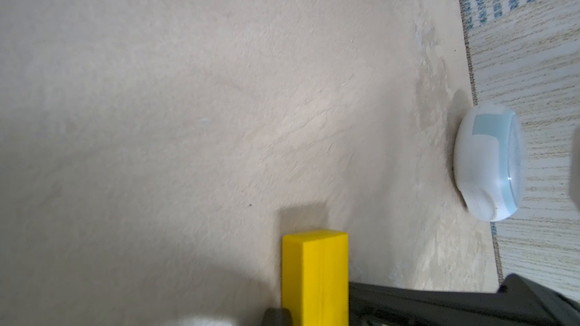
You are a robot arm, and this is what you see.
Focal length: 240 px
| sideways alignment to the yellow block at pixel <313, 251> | 1.2 centimeters to the right |
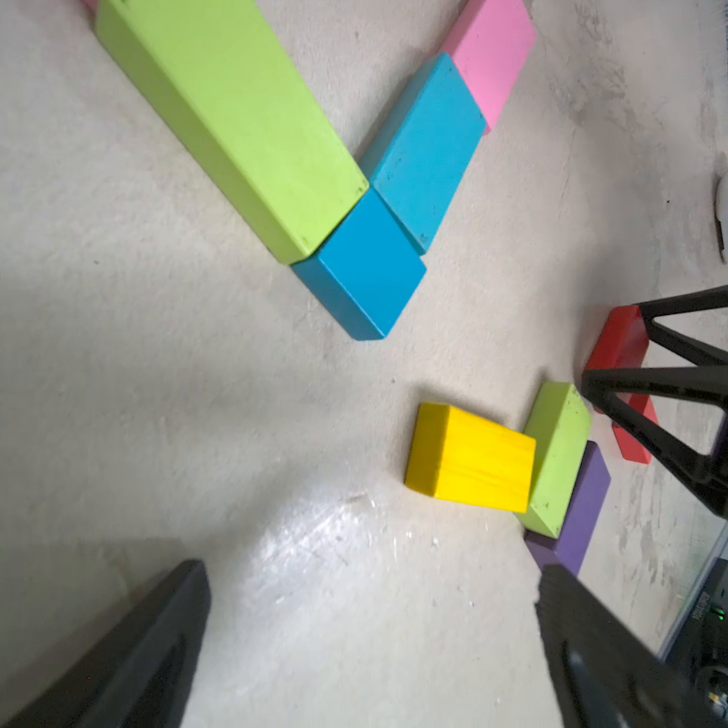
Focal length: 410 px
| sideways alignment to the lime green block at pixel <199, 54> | 3.6 centimeters to the left |
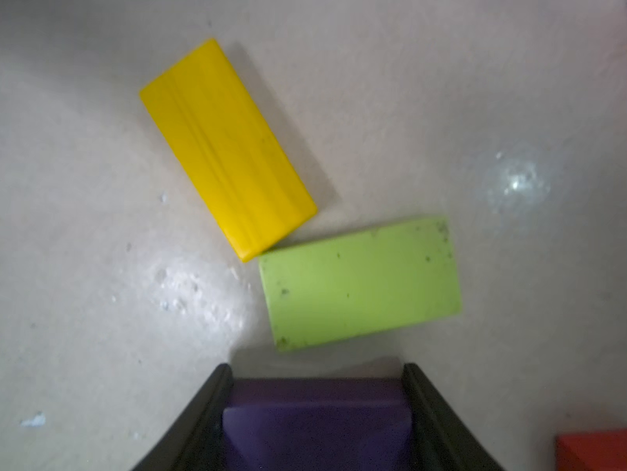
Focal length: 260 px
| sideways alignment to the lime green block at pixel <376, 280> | 1.7 centimeters to the right |
